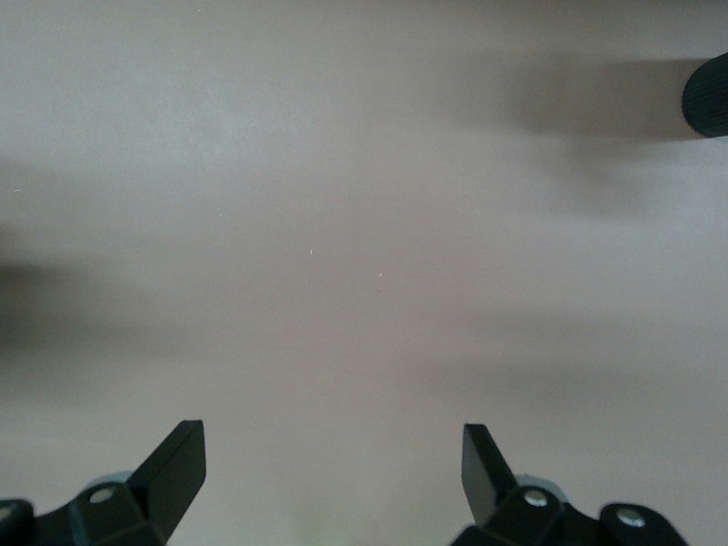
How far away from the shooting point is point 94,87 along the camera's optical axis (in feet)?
1.845

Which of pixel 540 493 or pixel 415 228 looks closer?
pixel 540 493

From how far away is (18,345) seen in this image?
0.627 metres

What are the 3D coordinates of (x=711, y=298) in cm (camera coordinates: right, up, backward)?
(46.9, -3.2, -59.3)

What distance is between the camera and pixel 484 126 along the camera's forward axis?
1.839 ft

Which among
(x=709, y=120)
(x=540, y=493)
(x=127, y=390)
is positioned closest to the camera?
(x=540, y=493)

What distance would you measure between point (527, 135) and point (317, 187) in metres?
0.277

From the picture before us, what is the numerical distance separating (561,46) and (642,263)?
0.301 meters

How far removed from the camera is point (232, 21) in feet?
1.788

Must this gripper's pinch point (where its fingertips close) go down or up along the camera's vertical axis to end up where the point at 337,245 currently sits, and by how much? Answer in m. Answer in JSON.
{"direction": "up", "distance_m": 0.099}

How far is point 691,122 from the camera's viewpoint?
1.802 feet

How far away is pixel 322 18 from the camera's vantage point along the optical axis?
0.542 m

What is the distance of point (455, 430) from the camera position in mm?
635

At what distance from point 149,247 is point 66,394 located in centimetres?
26.0

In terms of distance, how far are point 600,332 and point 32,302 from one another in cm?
79.6

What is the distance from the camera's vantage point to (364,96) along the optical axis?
0.557 metres

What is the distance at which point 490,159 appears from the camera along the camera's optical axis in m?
0.567

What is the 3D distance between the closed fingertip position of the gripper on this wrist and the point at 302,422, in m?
0.507

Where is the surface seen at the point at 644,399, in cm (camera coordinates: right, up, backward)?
(39.5, -17.8, -62.0)

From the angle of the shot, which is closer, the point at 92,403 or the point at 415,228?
the point at 415,228

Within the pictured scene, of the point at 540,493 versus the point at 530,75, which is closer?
the point at 540,493

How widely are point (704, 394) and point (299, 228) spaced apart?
2.012 feet

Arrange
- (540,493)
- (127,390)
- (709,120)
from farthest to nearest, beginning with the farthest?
(127,390) → (709,120) → (540,493)

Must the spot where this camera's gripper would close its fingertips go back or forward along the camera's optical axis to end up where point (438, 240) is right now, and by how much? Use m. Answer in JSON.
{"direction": "forward", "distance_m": 0.424}

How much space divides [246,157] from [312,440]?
0.410 m

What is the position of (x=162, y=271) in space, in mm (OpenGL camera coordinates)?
(-282, 5, -603)

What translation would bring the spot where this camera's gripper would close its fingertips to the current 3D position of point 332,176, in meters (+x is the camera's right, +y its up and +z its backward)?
(-0.034, 0.188, -0.412)
